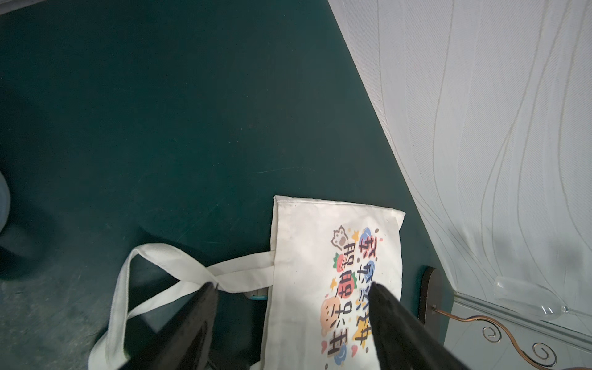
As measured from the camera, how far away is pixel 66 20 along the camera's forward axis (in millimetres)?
186

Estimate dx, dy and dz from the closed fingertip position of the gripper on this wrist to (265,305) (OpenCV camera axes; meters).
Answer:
(-0.042, 0.119, 0.204)

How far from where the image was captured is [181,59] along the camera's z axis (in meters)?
0.241

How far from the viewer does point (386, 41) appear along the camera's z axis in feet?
1.174

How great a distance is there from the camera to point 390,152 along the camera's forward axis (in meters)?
0.505

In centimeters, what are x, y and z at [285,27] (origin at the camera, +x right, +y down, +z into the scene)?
(-1.4, -22.6, 32.6)

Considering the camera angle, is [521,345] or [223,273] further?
[521,345]

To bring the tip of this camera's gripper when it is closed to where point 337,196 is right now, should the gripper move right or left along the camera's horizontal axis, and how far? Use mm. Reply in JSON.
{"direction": "right", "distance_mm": 81}

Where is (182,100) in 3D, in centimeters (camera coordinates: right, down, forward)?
(-13.0, -8.6, 24.0)

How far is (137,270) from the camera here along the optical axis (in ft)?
0.703

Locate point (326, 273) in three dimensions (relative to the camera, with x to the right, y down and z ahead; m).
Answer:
(0.055, 0.149, 0.355)

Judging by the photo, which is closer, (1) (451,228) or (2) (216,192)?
(2) (216,192)

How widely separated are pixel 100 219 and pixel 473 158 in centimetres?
59.3

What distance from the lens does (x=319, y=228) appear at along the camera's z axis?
14.09 inches

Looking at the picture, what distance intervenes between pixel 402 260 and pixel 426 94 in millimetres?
373

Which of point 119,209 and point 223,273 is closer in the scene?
point 119,209

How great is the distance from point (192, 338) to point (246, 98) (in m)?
0.267

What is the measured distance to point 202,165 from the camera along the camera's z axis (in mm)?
252

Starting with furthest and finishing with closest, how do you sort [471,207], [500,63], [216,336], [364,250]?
[471,207] → [364,250] → [500,63] → [216,336]

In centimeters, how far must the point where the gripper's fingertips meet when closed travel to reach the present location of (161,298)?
20.4

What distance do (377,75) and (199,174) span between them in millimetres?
371

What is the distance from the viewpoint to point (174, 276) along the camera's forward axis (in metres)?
0.231

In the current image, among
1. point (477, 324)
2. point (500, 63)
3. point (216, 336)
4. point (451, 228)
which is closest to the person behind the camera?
point (216, 336)

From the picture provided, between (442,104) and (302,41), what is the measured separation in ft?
0.899

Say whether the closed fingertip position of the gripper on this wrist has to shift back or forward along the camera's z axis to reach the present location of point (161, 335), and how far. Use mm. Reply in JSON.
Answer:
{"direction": "back", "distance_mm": 30}

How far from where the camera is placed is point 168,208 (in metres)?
0.231

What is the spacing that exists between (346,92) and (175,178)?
33.8cm
